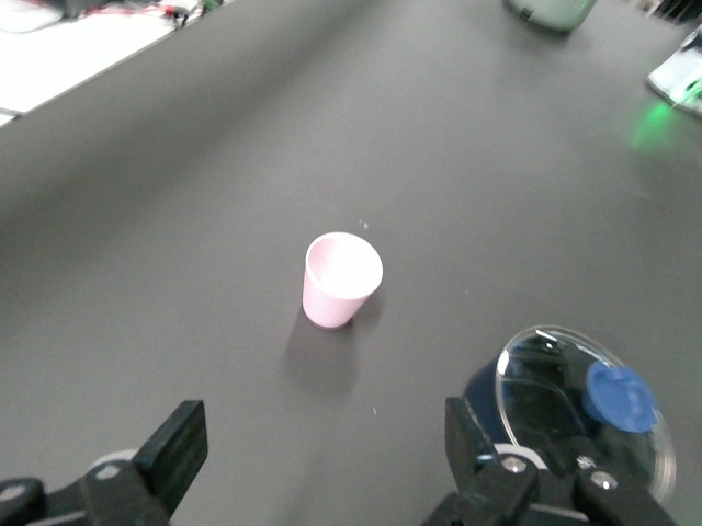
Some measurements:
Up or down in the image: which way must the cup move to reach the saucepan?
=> down
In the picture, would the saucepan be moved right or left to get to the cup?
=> left
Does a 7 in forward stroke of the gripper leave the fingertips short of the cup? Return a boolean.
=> true
